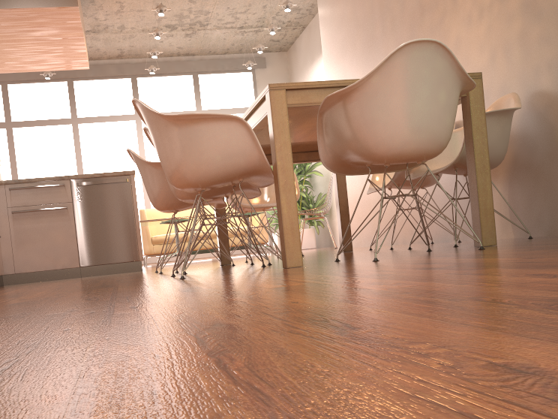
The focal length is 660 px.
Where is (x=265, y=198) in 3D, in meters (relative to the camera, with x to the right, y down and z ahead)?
(-0.12, -0.09, 5.68)

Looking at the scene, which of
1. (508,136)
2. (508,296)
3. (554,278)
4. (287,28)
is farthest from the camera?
(287,28)

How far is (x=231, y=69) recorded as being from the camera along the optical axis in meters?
11.4

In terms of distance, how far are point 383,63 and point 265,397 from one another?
2.43 meters

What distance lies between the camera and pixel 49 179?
572 cm

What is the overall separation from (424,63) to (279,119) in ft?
2.12

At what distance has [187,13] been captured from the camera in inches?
368

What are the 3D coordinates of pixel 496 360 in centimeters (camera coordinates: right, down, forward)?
(17, 12, 51)

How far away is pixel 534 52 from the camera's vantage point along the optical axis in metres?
3.96

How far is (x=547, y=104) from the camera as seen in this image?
3863mm

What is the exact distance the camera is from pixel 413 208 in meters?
4.73

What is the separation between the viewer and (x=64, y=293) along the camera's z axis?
2.65 meters

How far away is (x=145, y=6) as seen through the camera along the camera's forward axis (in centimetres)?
893

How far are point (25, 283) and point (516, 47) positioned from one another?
4.23 metres

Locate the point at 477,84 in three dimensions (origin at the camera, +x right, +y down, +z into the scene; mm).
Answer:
(922, -575, 3195)

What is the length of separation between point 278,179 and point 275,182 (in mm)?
52

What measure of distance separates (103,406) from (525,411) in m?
0.29

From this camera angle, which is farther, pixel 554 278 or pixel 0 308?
pixel 0 308

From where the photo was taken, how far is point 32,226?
5.67m

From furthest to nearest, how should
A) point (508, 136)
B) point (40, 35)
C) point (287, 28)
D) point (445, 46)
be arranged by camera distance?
point (287, 28) → point (40, 35) → point (508, 136) → point (445, 46)

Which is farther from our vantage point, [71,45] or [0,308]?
[71,45]

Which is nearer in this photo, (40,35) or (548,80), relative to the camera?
(548,80)

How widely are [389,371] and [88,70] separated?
11.1m
